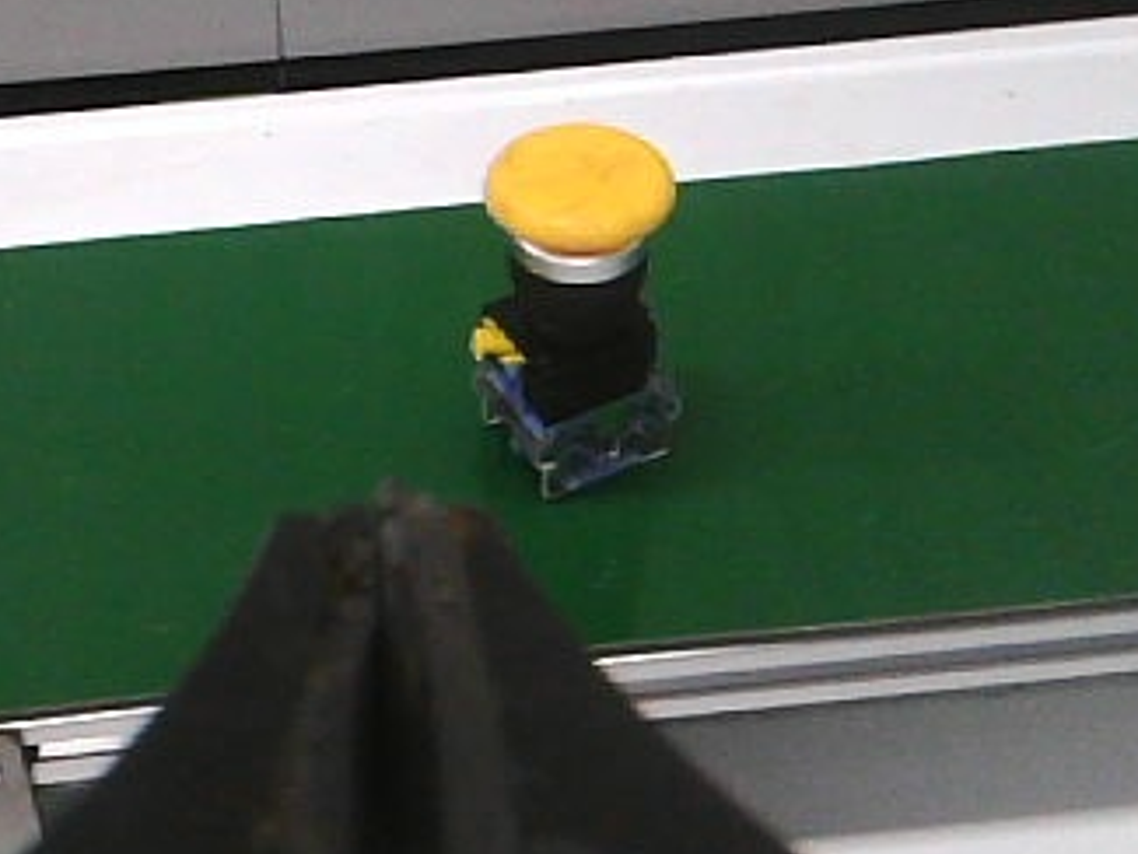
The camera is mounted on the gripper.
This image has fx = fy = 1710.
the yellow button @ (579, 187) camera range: 13.7 inches.
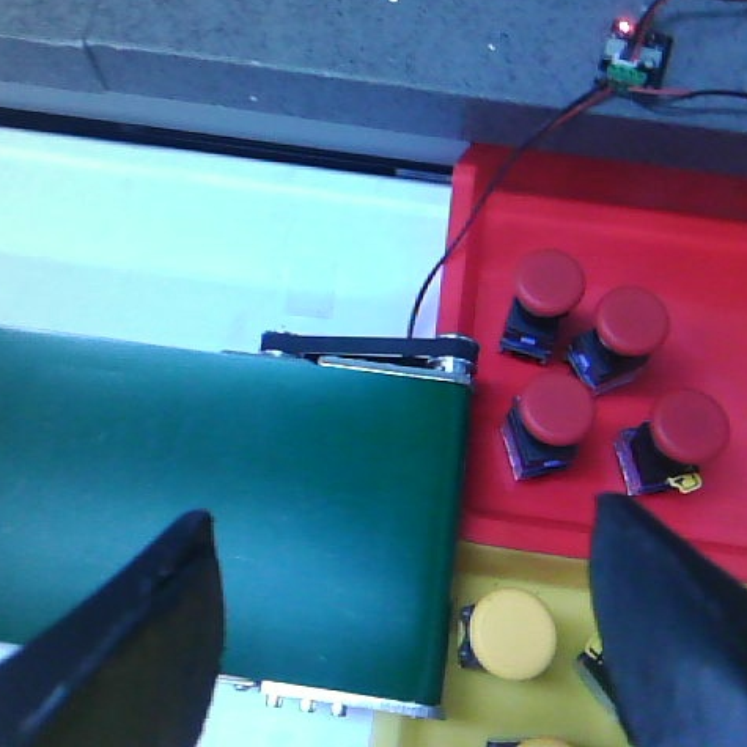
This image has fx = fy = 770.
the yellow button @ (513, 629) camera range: 13.2 inches.
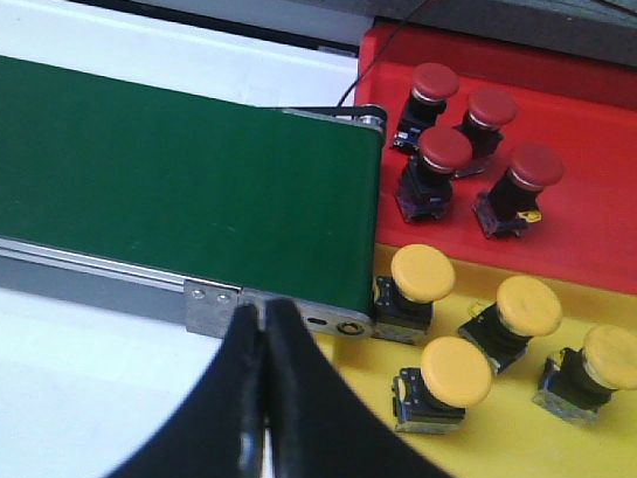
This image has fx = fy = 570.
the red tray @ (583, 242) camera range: 18.2 inches.
